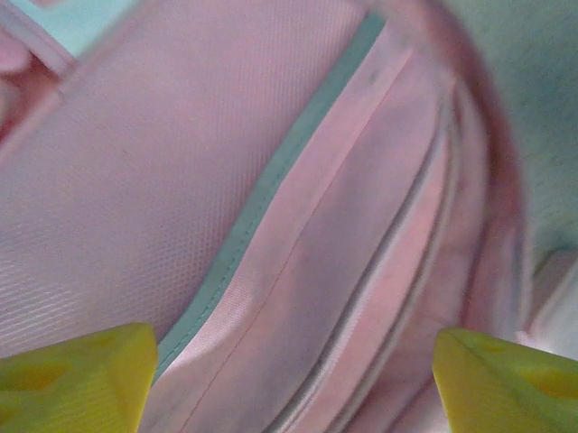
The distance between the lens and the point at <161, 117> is 14.0 centimetres.
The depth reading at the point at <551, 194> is 26.1 centimetres.
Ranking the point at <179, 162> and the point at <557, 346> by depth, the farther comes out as the point at <557, 346>.
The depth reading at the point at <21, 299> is 11.8 centimetres.
